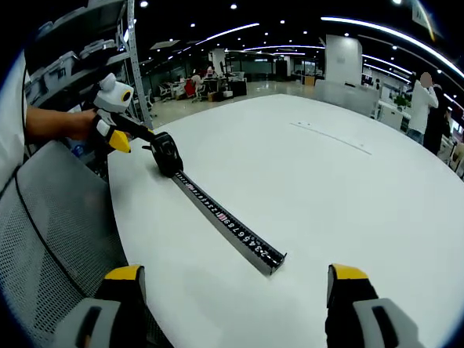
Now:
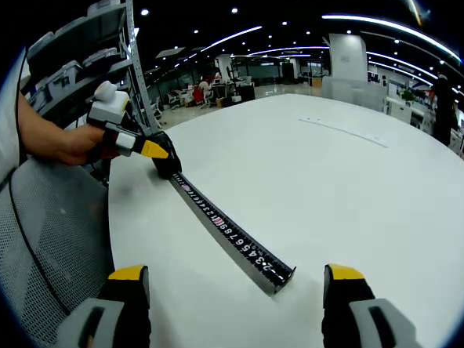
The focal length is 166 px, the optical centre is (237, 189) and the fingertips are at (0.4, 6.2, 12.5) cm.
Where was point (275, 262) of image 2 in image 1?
[270, 249]
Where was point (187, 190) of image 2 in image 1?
[191, 188]
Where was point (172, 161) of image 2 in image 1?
[174, 160]
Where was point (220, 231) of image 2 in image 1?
[225, 225]
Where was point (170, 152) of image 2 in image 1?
[173, 152]
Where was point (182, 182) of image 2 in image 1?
[185, 181]
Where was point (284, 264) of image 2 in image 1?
[277, 251]
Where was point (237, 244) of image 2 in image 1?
[239, 235]
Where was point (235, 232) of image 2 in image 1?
[237, 226]
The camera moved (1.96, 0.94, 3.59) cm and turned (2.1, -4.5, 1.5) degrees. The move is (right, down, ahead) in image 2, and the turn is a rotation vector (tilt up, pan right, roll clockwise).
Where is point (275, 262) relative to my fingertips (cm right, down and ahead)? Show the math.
Same point in image 1: (270, 249)
Lens distortion: small
Corrected for the turn = (270, 249) rotated by (-2.1, 4.5, -1.5) degrees = (286, 256)
Shift in x = 286 - 275 = 11 px
Pixels from centre = 286 - 237 = 49 px
Depth = (focal length · move right - pixels from centre · move ahead) / shift = (166 · 1.96 - 49 · 3.59) / 11 = (325.36 - 175.91) / 11 = 149.45 / 11 = 13.6 cm
Right of the camera ≈ 3.4 cm
Down from the camera ≈ 6.4 cm
Offset = (right, down, depth) - fingertips = (3.4, 6.4, 13.6) - (0.4, 6.2, 12.5) = (3.0, 0.2, 1.1) cm
Between the fingers? maybe
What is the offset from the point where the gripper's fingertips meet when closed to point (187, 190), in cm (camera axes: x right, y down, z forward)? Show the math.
Same point in image 1: (191, 188)
Lens distortion: small
Corrected for the turn = (191, 188) rotated by (-2.1, 4.5, -1.5) degrees = (205, 195)
Shift in x = 205 - 187 = 18 px
Pixels from centre = 205 - 237 = -32 px
Depth = (focal length · move right - pixels from centre · move ahead) / shift = (166 · 1.96 - (-32) · 3.59) / 18 = (325.36 - (-114.88)) / 18 = 440.24 / 18 = 24.5 cm
Right of the camera ≈ -7.5 cm
Down from the camera ≈ 0.0 cm
Offset = (right, down, depth) - fingertips = (-7.5, 0.0, 24.5) - (0.4, 6.2, 12.5) = (-7.9, -6.2, 12.0) cm
Between the fingers? no
